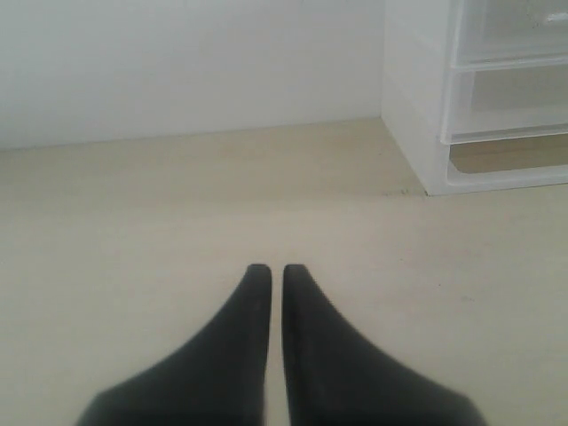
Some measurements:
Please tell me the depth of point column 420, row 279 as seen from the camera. around 366mm
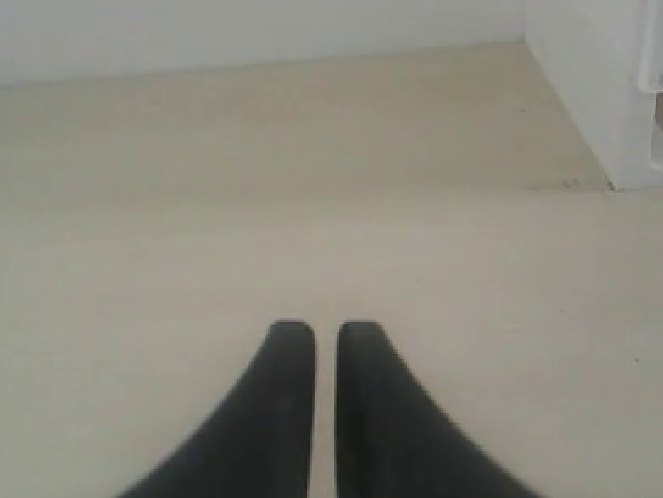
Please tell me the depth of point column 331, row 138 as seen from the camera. around 555mm
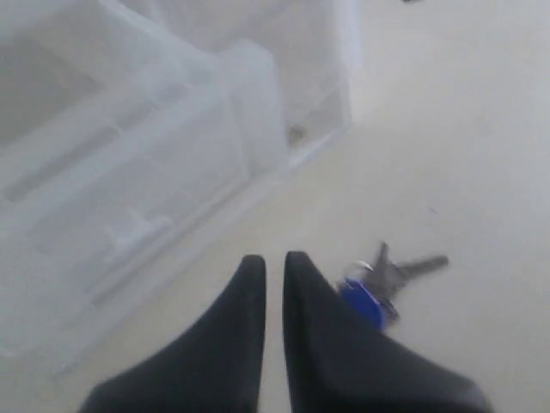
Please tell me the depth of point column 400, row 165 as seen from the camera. around 401mm
